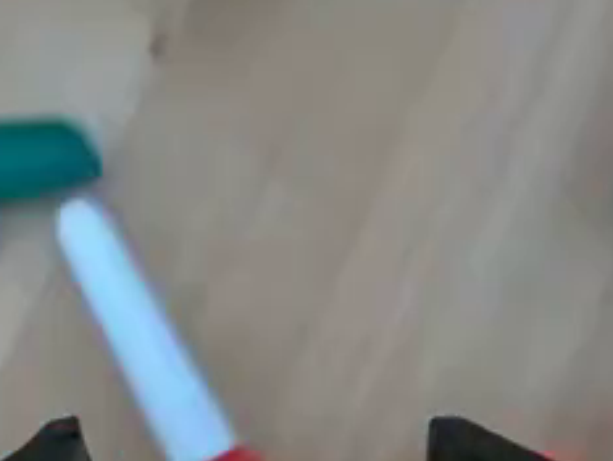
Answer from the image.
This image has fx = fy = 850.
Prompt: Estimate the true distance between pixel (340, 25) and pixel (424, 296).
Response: Roughly 55 mm.

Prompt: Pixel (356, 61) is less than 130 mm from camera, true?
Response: no

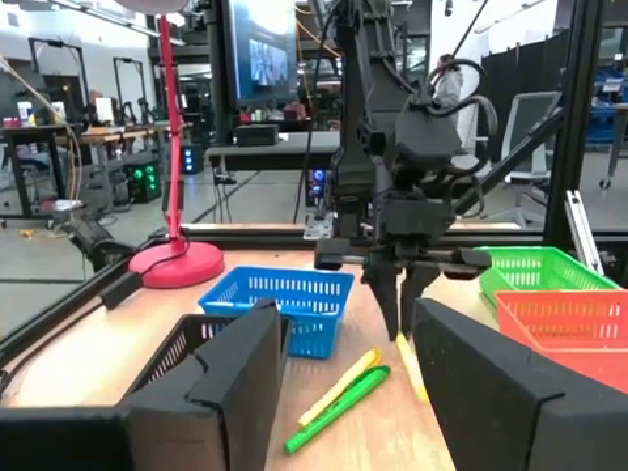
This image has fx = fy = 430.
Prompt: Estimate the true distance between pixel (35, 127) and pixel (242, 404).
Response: Roughly 4386 mm.

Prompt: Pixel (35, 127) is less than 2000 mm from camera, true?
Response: no

